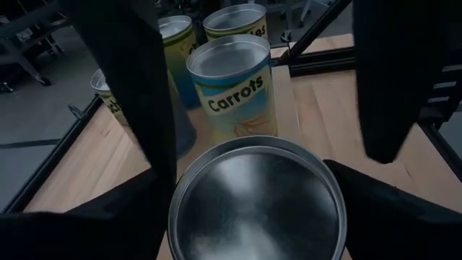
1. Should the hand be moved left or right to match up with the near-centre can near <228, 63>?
Left
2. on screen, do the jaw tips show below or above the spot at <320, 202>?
Above
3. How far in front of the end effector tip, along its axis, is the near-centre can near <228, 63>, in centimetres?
9.0 centimetres
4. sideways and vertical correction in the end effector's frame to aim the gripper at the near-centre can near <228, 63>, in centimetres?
1.4 centimetres left, 4.3 centimetres up
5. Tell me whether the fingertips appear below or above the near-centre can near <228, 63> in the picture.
Below
